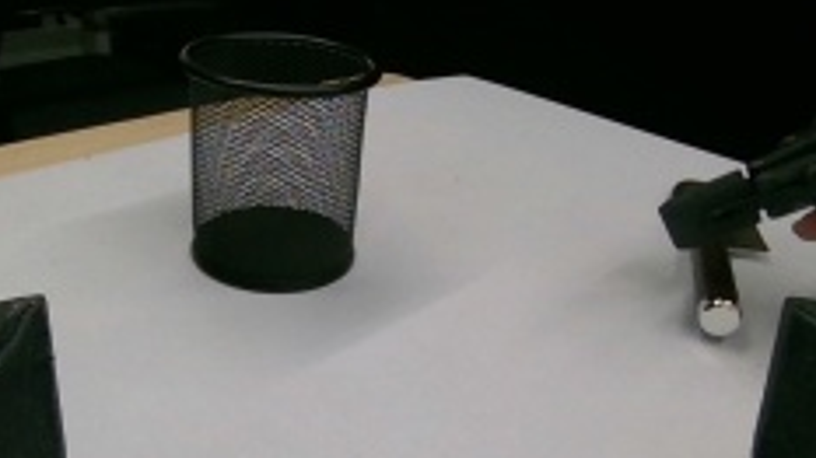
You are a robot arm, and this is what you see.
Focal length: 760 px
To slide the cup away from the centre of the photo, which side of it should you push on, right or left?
Right.
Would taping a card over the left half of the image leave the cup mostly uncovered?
No.
